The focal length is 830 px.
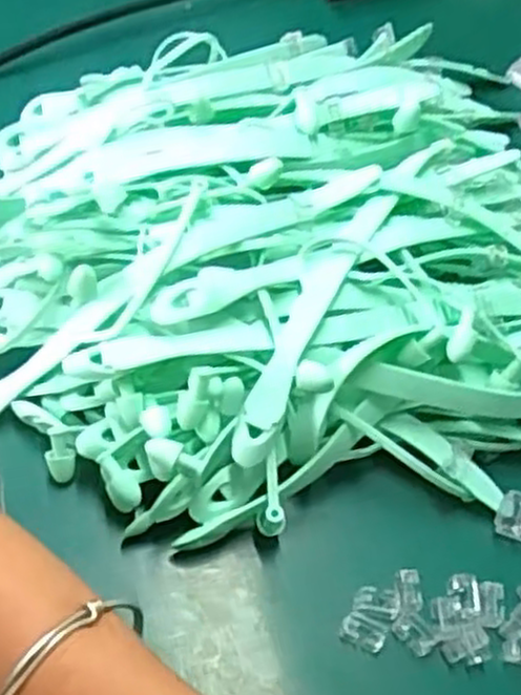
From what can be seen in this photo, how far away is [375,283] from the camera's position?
352mm

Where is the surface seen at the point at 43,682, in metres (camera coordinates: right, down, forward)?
(-0.061, 0.095, 0.221)

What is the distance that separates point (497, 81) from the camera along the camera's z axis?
1.694ft

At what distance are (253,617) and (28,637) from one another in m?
0.108

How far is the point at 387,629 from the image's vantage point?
314 mm

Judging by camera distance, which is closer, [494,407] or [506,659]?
[506,659]

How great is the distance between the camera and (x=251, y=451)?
12.40 inches

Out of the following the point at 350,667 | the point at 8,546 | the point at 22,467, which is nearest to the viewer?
the point at 8,546

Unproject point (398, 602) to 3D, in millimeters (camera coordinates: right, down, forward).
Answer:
(55, 101, 318)

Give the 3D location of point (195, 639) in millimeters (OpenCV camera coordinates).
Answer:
(-25, 113, 305)

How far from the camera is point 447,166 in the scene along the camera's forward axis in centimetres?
40.0

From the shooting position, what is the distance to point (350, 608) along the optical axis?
0.317 m

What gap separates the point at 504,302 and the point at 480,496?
0.082 meters

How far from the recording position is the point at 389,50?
0.481 m

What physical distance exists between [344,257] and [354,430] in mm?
72

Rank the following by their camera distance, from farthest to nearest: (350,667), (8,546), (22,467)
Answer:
1. (22,467)
2. (350,667)
3. (8,546)

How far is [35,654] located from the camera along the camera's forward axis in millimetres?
224

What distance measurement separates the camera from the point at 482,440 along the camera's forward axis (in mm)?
356

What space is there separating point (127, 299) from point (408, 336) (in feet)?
0.370

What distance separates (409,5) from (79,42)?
0.683ft

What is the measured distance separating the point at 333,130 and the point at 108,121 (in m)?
0.109

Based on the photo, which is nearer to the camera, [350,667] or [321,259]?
[350,667]
